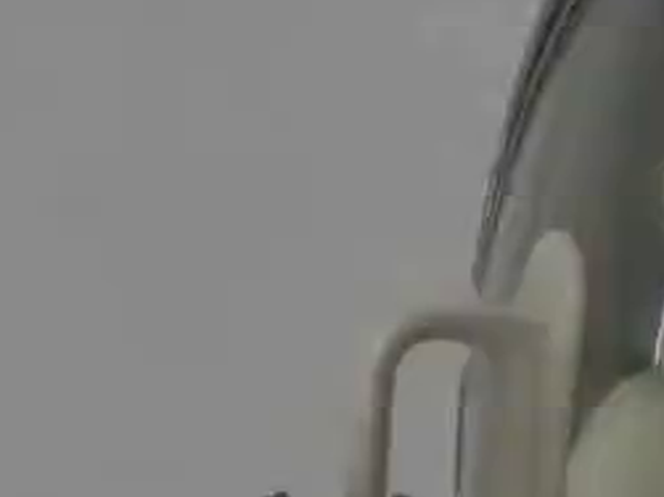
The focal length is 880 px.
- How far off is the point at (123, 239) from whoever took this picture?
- 50.3 cm
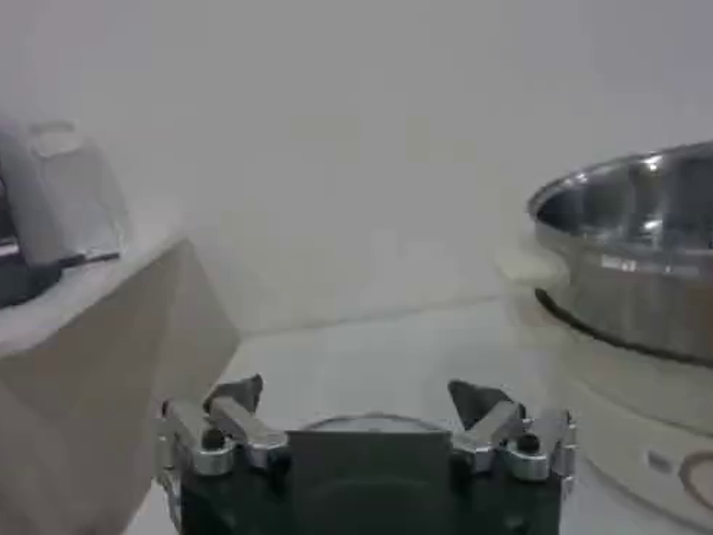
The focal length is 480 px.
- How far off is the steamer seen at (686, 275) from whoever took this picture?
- 27.9 cm
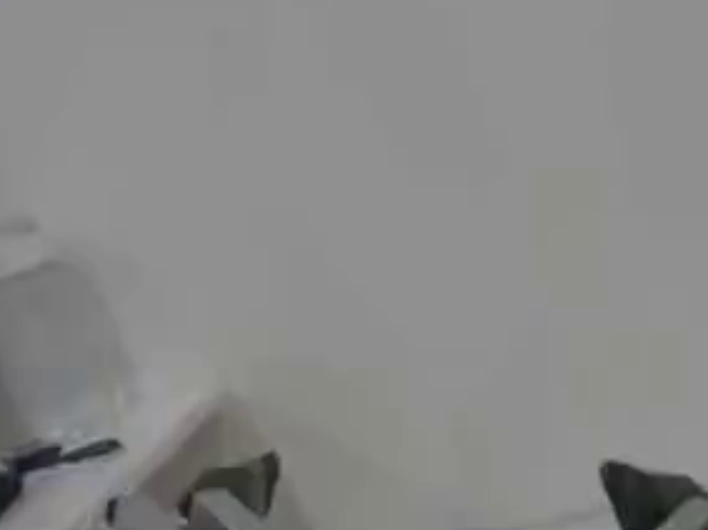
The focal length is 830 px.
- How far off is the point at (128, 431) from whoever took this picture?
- 72.3 cm
